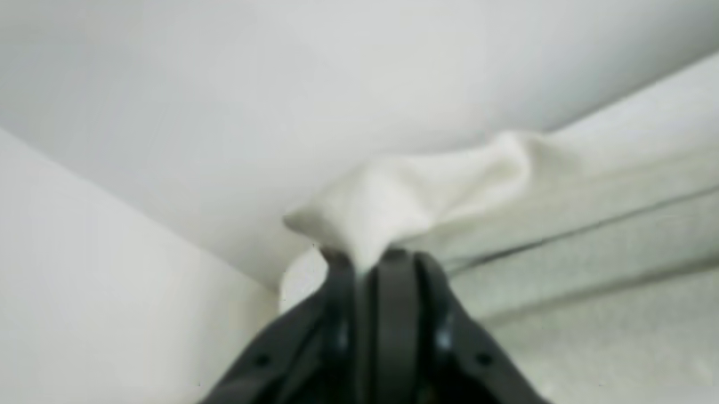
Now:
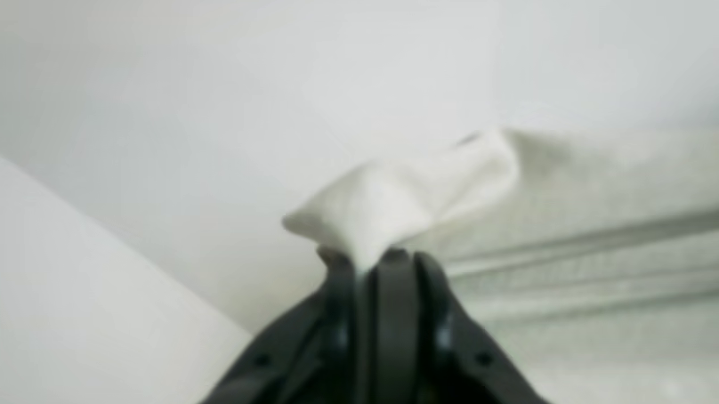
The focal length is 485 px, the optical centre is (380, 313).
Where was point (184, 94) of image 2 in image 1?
out of view
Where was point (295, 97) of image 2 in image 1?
out of view
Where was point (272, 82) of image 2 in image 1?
out of view
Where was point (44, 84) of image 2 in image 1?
out of view
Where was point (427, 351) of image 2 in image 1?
on the gripper
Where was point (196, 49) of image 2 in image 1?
out of view
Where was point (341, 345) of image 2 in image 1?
on the gripper
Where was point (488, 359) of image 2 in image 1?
on the gripper
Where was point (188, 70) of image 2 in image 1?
out of view
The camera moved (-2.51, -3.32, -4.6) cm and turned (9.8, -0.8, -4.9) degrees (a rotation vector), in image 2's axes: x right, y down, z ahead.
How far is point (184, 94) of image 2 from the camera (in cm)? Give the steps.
In image 1: out of view, so can't triangulate
Estimated depth ≈ 48.7 cm
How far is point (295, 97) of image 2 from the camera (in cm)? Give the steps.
In image 1: out of view, so can't triangulate
Estimated depth ≈ 48.4 cm
